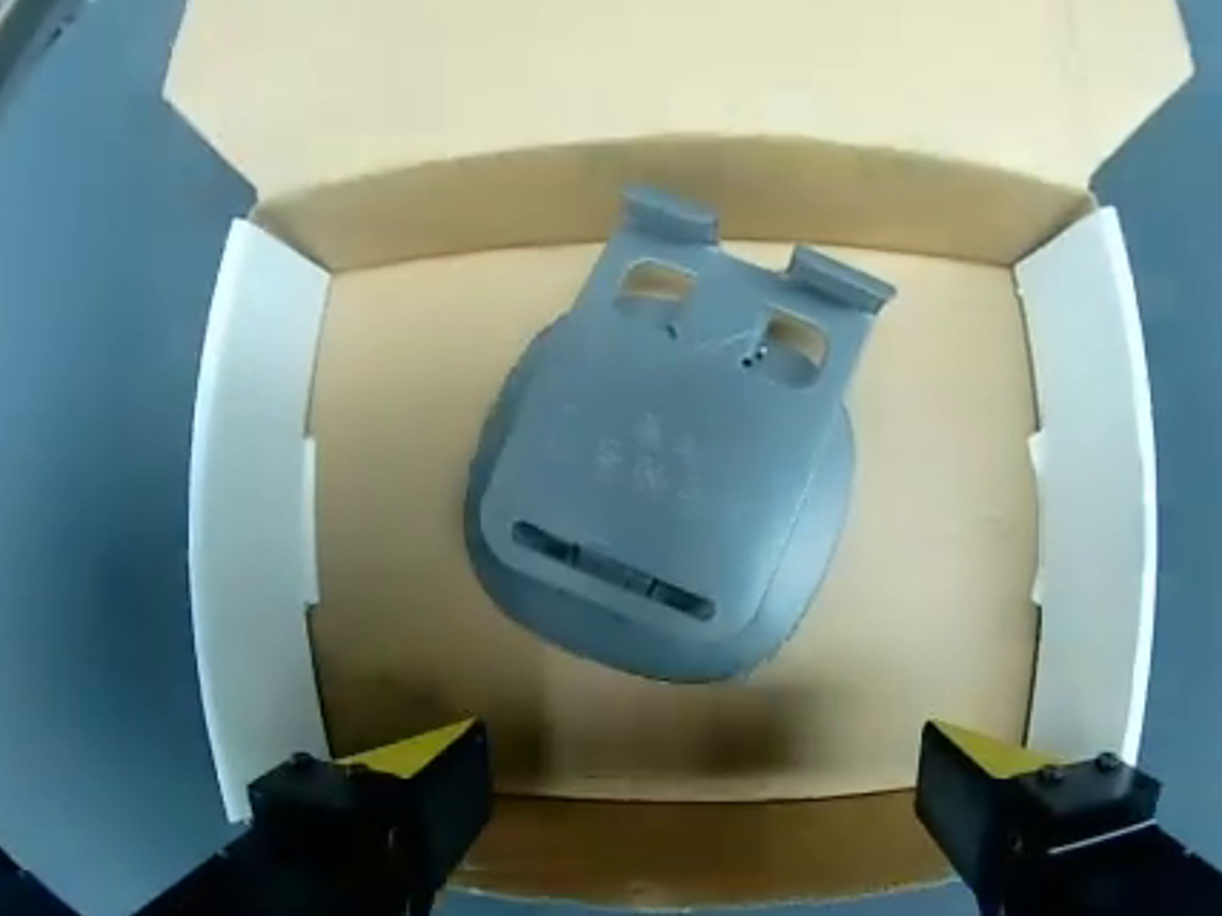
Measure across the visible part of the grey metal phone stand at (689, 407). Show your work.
Physical size ≈ 9.6 cm
Endpoints: (592, 662), (746, 261)
Size in pixels = sqrt((746 - 592)^2 + (662 - 261)^2) = 430 px
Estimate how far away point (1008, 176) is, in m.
0.107
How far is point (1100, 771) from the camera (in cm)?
6.8
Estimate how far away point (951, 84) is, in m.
0.100
